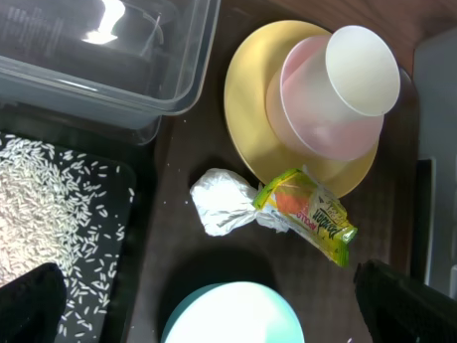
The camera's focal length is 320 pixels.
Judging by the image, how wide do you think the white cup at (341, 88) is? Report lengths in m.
Looks like 0.094 m.

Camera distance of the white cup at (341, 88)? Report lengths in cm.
I'd estimate 25.0 cm.

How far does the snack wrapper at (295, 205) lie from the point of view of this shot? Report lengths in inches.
The camera is 11.1 in from the snack wrapper at (295, 205).

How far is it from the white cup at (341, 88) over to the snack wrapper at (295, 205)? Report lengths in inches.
Roughly 4.1 in in a straight line.

